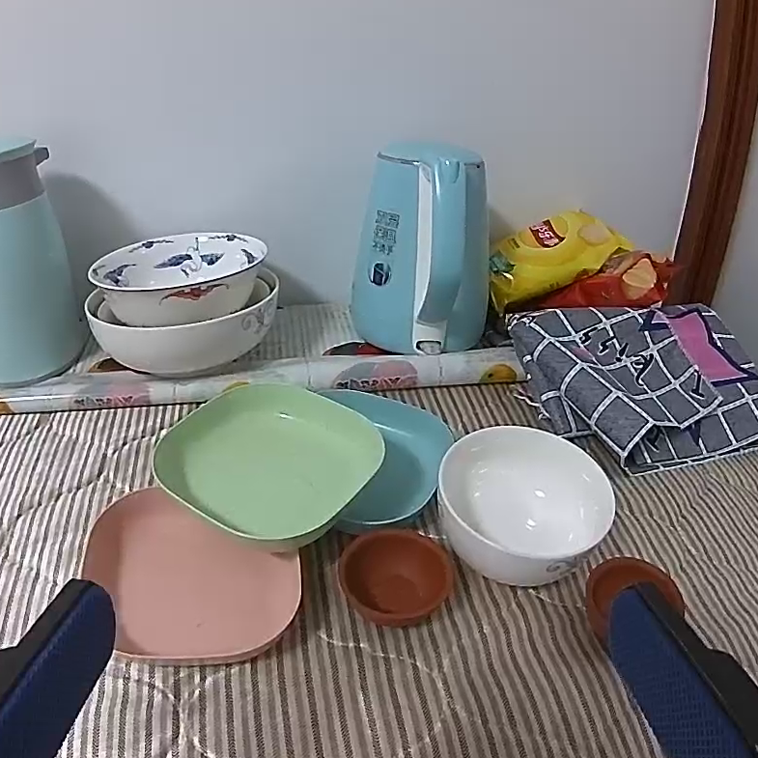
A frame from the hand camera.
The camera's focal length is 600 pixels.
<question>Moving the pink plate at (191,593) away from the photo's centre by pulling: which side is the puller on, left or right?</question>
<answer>Left.</answer>
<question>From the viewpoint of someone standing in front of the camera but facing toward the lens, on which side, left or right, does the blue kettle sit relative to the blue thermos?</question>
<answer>Left.</answer>
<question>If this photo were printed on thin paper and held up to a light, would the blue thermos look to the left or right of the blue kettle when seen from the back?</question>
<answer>Right.</answer>
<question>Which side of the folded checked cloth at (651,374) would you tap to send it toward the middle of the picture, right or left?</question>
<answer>Right.</answer>
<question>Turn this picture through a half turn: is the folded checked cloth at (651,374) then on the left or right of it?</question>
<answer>Left.</answer>
